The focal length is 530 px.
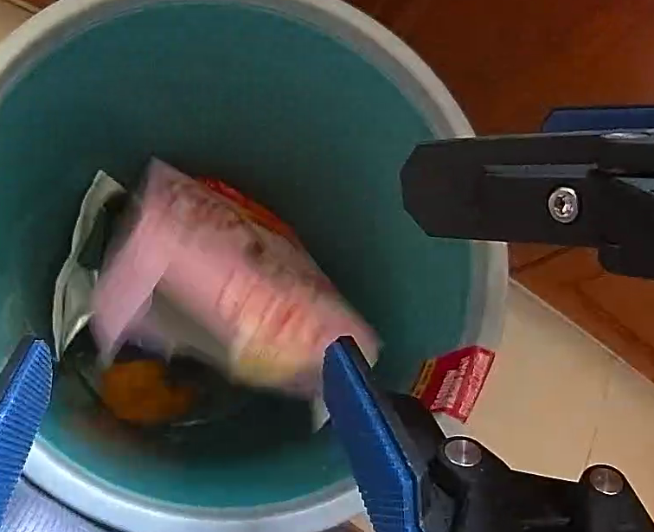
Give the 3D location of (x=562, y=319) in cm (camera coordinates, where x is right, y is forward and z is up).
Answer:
(35.4, 73.5, -8.2)

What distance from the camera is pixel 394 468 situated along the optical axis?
85mm

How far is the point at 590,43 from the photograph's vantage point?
0.341 m

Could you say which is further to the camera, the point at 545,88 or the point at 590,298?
the point at 590,298

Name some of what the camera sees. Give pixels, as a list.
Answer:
- pink box [242,277]
- orange peel [144,391]
- bin [374,34]
- red wrapper [456,382]

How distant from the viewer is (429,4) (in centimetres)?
37.1

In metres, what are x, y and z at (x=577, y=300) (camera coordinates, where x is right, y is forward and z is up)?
(0.337, 0.654, -0.050)

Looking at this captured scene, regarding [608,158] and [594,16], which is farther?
[594,16]

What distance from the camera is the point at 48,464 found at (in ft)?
0.436

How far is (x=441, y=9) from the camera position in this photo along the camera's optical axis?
37.0 centimetres

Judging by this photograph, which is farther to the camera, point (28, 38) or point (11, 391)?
point (28, 38)

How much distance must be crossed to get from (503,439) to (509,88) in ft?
1.479

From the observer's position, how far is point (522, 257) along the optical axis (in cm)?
63.4

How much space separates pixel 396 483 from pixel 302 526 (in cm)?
9.7

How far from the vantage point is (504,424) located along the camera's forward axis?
2.184ft

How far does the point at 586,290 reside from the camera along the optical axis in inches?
24.40

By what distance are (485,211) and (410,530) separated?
0.062 metres

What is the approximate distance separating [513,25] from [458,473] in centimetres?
36.8
